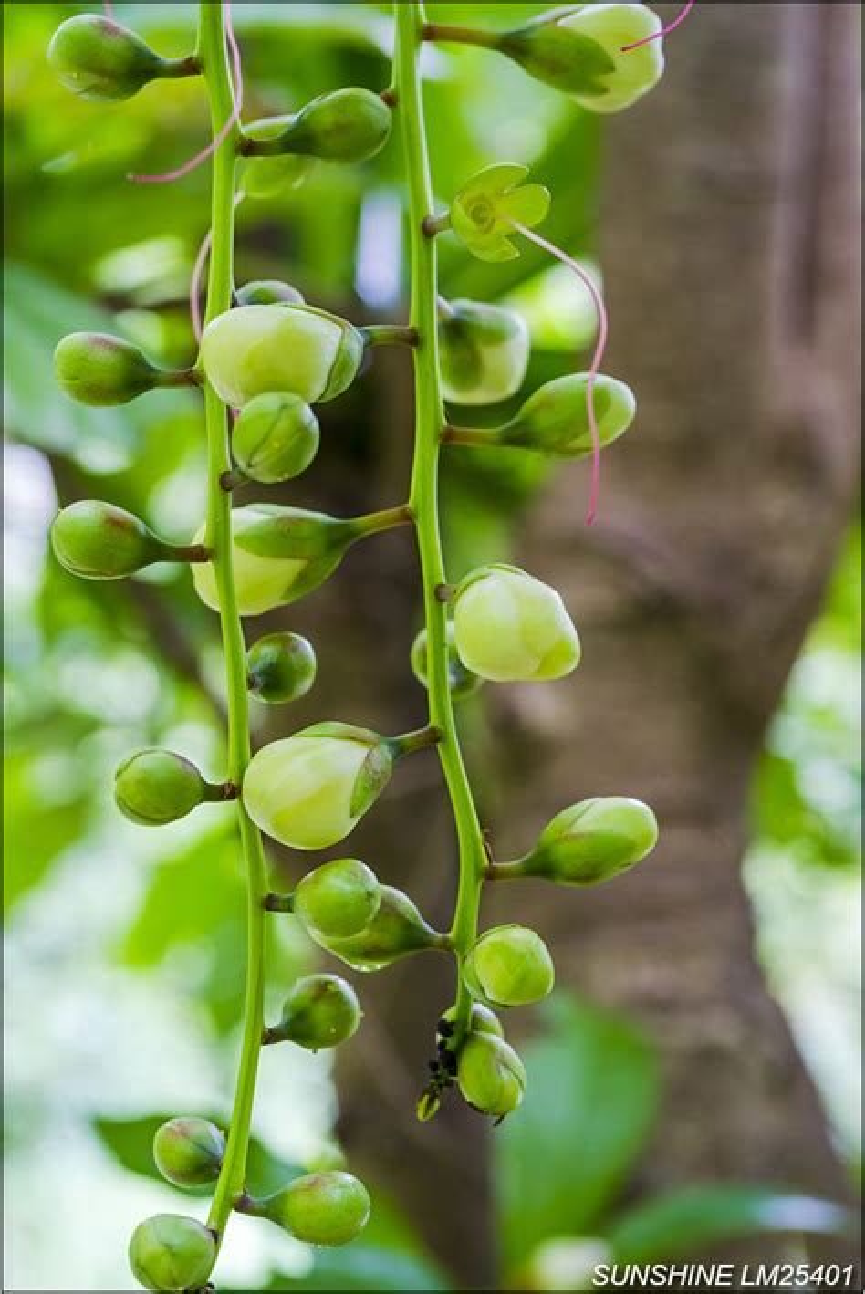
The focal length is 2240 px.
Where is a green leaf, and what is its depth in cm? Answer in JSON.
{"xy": [573, 1127], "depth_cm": 83.2}
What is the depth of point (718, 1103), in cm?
85.5
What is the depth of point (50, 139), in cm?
96.5
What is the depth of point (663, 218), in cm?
95.4
